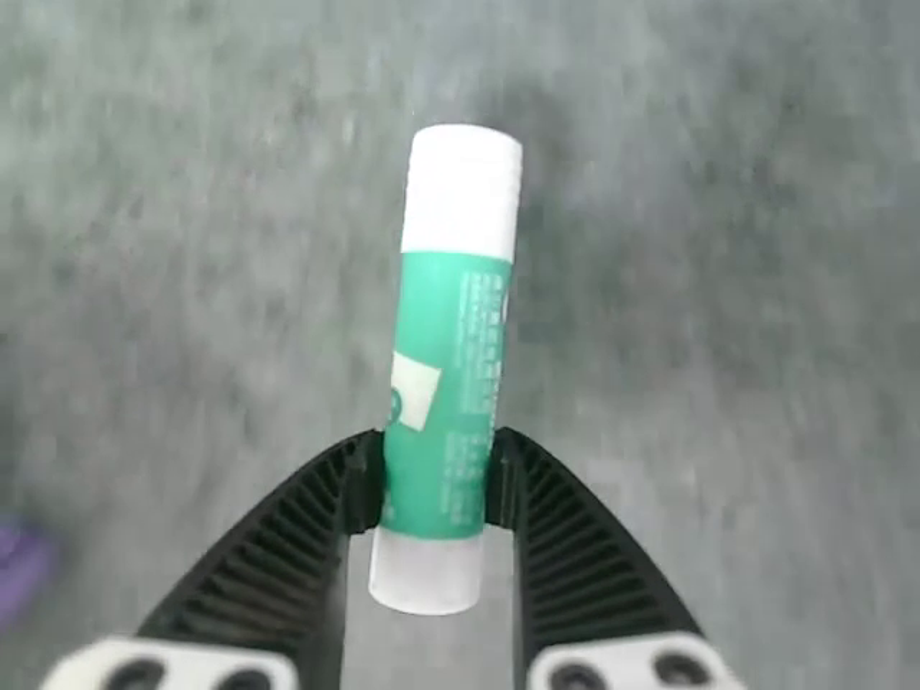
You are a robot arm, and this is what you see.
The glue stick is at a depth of 118 millimetres.
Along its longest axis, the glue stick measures 90 millimetres.
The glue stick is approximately 20 millimetres in width.
